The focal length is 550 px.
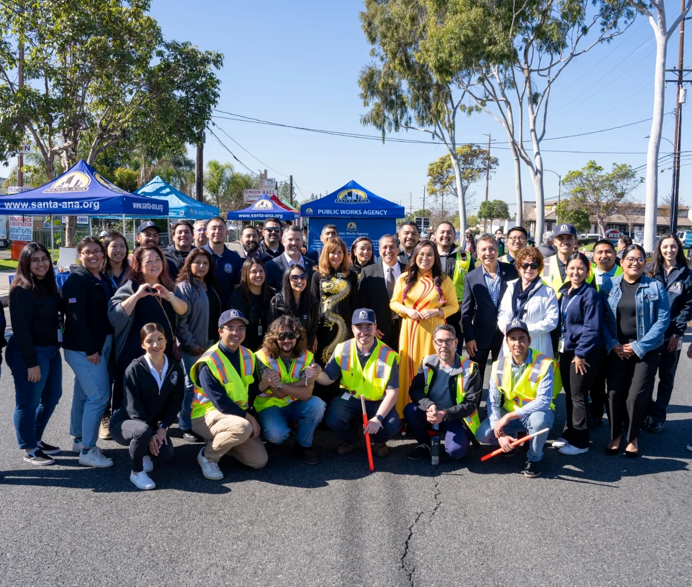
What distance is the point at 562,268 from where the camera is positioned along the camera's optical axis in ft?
18.0

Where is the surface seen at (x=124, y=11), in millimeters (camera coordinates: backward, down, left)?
(-14750, -7546, 5928)

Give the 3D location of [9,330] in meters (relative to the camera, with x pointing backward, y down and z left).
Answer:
(-9.09, 0.61, 5.54)

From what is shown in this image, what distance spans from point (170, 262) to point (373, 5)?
23.6 meters

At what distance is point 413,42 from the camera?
78.9ft

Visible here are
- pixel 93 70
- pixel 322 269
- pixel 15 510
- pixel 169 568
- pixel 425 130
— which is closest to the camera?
pixel 169 568

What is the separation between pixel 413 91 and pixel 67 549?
82.3ft

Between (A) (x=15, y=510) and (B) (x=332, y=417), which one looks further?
(B) (x=332, y=417)

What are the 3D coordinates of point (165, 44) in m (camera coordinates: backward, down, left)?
(-15.58, -7.03, 5.11)

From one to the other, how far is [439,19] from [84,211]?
1553 cm

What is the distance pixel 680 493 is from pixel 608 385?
41.2 inches

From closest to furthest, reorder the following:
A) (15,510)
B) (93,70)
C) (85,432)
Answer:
(15,510), (85,432), (93,70)

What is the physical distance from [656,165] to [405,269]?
11009mm

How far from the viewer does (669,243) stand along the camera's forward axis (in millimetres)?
5281

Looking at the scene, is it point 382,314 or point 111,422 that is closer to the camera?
point 111,422

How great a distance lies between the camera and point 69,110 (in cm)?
1473

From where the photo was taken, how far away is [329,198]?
1398 centimetres

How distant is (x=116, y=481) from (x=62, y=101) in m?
13.4

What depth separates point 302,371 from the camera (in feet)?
15.2

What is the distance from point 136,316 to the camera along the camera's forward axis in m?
4.39

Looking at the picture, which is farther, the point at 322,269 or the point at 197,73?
the point at 197,73

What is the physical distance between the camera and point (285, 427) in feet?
14.7

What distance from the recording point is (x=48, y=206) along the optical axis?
33.9ft
